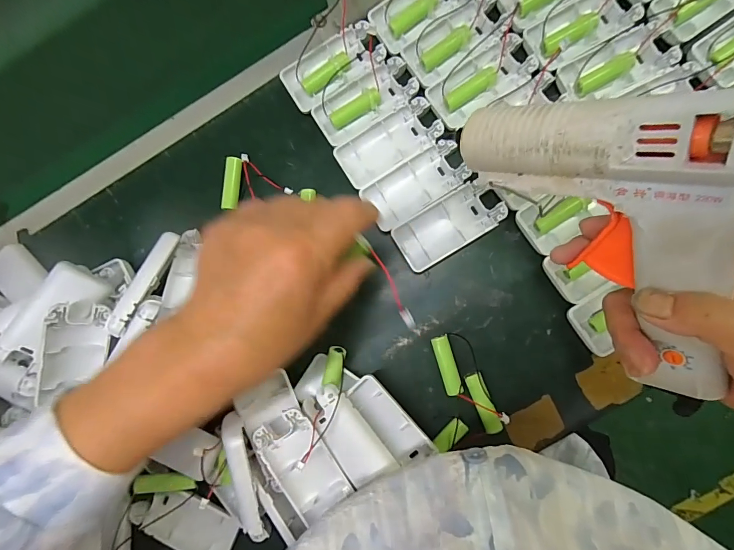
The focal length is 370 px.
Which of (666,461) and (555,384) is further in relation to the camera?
(666,461)

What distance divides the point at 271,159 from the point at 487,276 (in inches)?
8.96

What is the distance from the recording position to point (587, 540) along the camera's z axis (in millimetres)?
193

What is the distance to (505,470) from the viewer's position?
0.20 meters

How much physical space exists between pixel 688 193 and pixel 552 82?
199 mm

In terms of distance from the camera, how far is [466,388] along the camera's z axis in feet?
1.02

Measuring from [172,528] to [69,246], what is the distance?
0.28 metres

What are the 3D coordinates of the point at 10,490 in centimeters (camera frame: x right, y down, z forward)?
(-16.5, 10.0, 17.3)

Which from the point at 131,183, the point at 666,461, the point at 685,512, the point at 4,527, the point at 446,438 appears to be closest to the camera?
the point at 4,527

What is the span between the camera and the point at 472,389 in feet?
1.03

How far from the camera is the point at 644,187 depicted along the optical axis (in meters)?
0.18

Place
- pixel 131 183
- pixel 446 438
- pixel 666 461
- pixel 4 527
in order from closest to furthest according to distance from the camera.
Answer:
pixel 4 527 → pixel 446 438 → pixel 131 183 → pixel 666 461

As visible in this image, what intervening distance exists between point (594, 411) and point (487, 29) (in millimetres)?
343

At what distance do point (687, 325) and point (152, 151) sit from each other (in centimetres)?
44.1

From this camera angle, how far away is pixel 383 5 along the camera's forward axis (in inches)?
13.17

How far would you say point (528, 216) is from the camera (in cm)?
31.3

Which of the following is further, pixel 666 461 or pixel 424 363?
pixel 666 461

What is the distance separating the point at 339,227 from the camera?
0.20 metres

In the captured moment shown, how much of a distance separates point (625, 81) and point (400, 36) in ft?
0.65

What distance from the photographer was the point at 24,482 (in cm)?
17.5

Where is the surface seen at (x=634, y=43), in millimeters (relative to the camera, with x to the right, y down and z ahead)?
(228, -197, 315)

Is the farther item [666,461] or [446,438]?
[666,461]

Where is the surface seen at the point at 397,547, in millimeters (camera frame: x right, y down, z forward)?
(16, 147, 200)
